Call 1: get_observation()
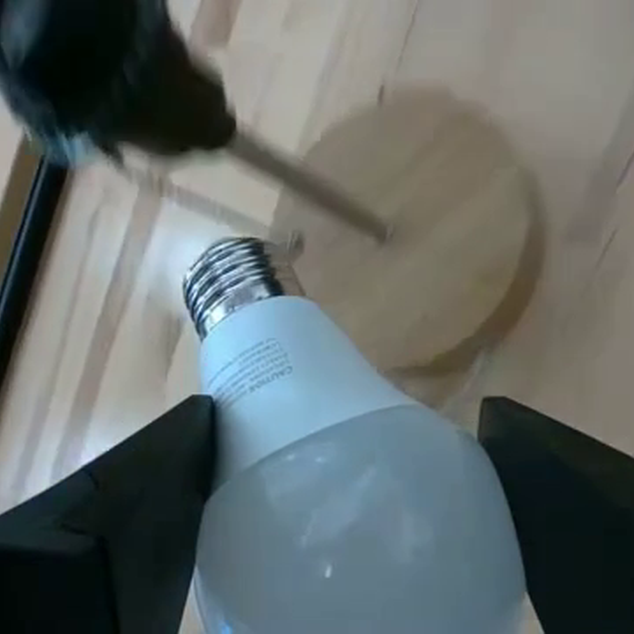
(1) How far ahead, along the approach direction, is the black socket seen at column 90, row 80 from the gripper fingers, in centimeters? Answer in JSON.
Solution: {"value_cm": 4.4}
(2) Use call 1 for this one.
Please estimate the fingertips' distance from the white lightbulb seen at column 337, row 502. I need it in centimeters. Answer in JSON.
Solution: {"value_cm": 2.6}
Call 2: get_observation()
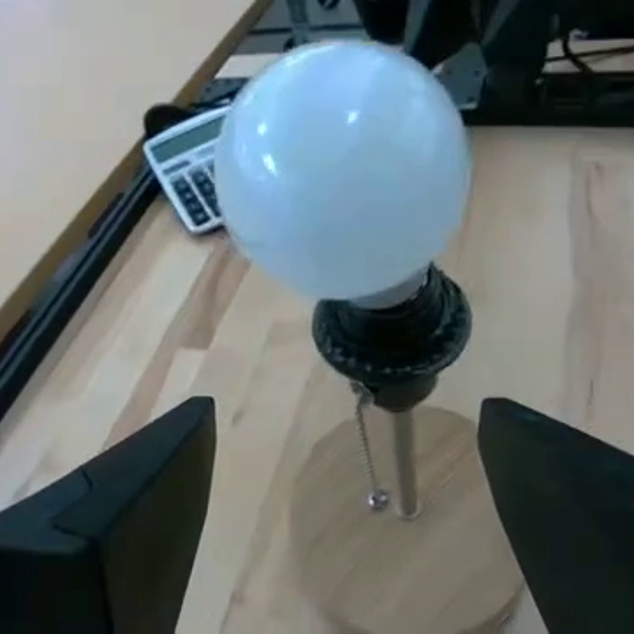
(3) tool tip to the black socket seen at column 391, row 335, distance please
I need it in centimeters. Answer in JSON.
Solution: {"value_cm": 8.0}
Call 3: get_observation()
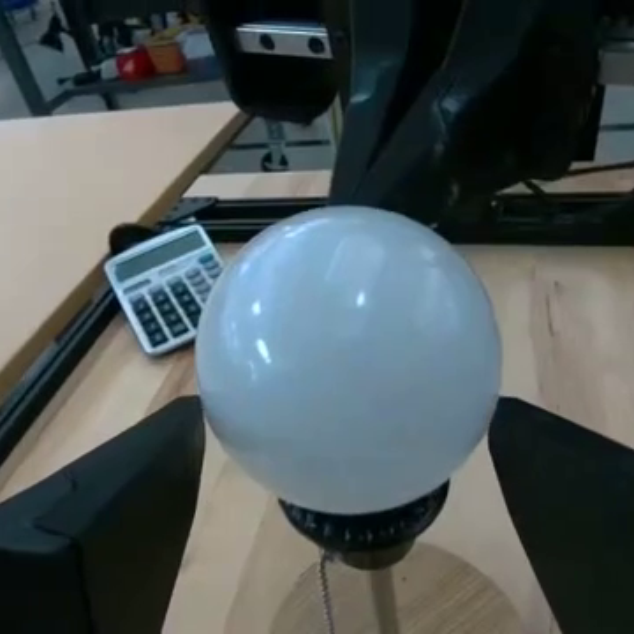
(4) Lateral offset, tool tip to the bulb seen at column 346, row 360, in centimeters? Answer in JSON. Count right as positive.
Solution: {"right_cm": -0.2}
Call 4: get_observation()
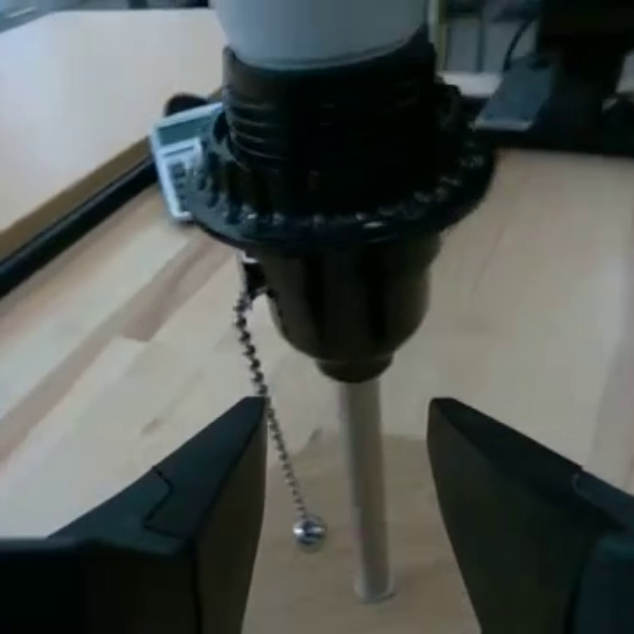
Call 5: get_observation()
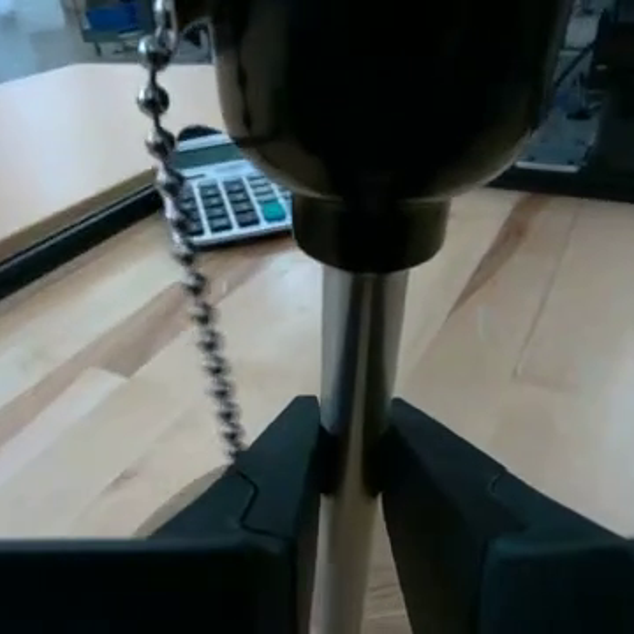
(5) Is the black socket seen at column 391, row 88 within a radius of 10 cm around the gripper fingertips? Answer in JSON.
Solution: {"value": true}
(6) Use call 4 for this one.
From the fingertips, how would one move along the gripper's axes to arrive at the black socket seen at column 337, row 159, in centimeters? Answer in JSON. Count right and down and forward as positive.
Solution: {"right_cm": -0.4, "down_cm": -4.9, "forward_cm": -0.5}
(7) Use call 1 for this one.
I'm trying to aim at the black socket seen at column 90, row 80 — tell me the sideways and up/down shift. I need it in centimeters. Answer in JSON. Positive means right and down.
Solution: {"right_cm": -5.7, "down_cm": -6.3}
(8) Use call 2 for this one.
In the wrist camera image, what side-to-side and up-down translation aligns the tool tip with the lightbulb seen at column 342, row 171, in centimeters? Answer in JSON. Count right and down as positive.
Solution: {"right_cm": -0.1, "down_cm": -4.4}
